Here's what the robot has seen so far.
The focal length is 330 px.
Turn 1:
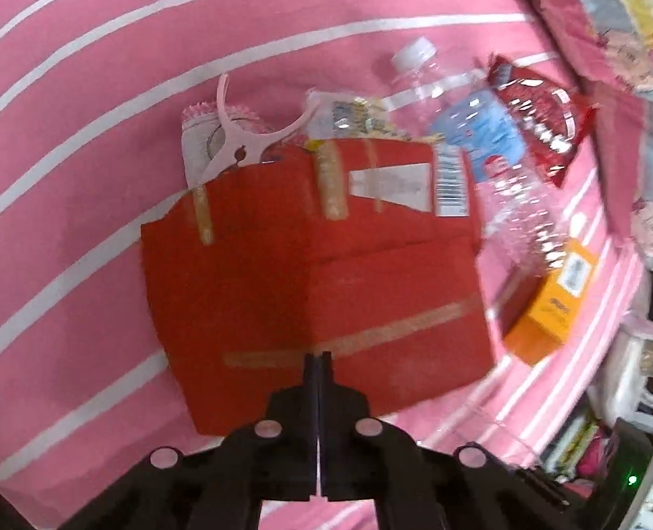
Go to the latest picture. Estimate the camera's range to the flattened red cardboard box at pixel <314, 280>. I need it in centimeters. 14.0 centimeters.
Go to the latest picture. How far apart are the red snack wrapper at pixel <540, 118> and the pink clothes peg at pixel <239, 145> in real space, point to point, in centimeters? 26.6 centimeters.
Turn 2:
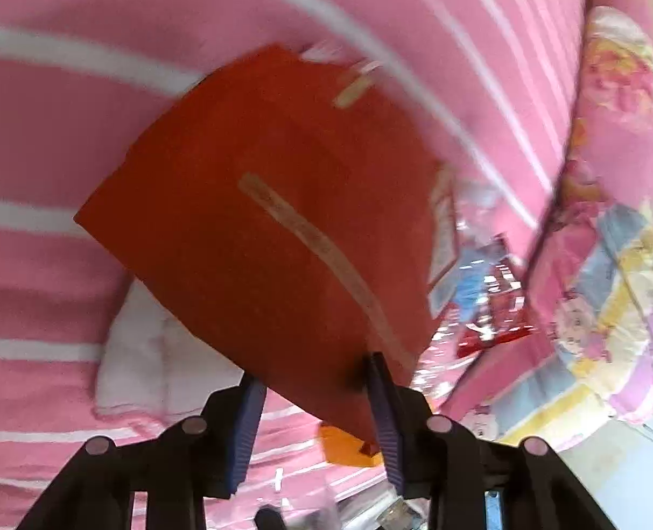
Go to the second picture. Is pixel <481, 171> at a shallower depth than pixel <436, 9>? No.
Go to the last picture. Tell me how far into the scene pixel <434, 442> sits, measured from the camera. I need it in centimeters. 7.0 centimeters.
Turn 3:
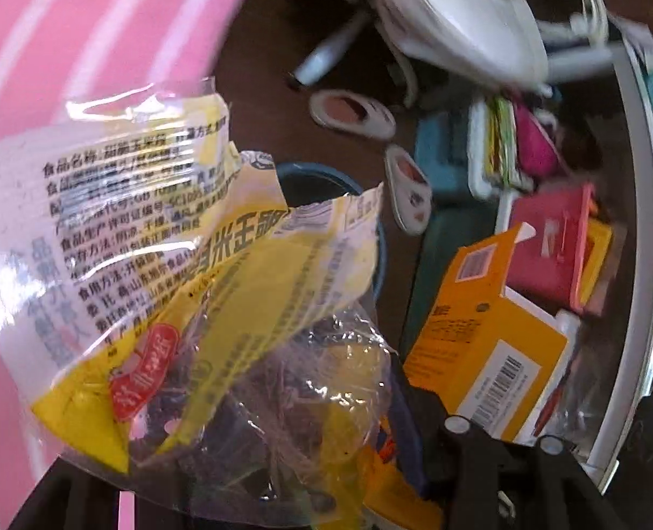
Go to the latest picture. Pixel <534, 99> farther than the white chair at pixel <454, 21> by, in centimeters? 29.3 centimeters.
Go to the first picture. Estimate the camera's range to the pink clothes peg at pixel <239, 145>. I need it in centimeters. 16.1 centimeters.
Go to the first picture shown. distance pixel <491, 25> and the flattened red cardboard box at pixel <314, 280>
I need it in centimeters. 40.0 centimeters.
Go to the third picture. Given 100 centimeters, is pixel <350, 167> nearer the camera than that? Yes.
